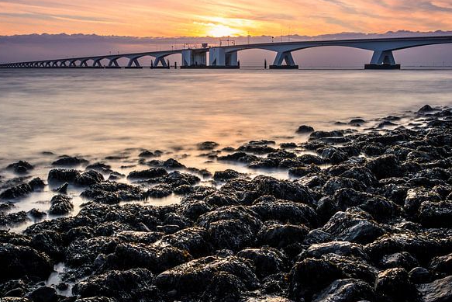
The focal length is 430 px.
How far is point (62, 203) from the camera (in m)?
5.121
